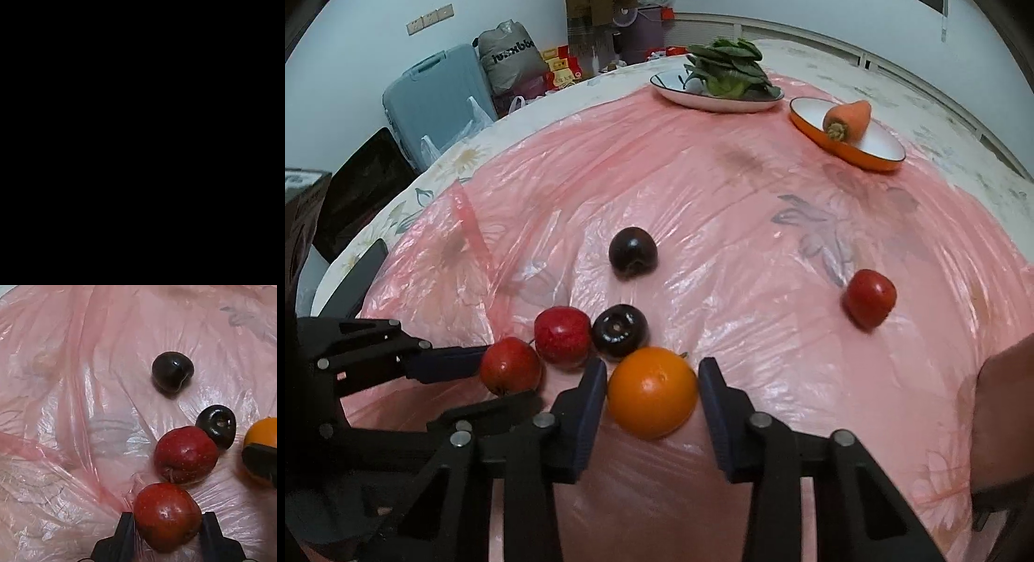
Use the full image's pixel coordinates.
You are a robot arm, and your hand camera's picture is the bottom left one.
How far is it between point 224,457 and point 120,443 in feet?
0.202

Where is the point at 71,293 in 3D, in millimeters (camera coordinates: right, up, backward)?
(-76, 145, -234)

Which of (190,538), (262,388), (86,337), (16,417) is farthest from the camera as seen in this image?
(86,337)

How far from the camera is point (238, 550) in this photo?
7.6 centimetres

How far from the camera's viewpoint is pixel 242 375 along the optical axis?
0.561ft

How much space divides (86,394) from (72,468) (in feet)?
0.167

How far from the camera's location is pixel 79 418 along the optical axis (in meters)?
0.145

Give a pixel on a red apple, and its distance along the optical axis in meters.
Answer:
(167, 522), 0.098 meters

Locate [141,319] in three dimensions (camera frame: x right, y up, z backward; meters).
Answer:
(0.001, 0.092, -0.201)

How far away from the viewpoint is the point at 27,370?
16.6 cm

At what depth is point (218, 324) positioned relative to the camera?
0.674 ft

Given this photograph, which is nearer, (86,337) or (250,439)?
(250,439)

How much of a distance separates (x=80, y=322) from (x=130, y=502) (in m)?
0.159

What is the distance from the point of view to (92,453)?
132 millimetres

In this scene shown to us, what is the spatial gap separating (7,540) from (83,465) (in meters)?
0.060

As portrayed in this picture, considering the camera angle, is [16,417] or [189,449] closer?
[189,449]

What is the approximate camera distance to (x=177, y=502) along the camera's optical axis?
0.339 feet

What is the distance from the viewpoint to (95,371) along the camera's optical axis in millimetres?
166
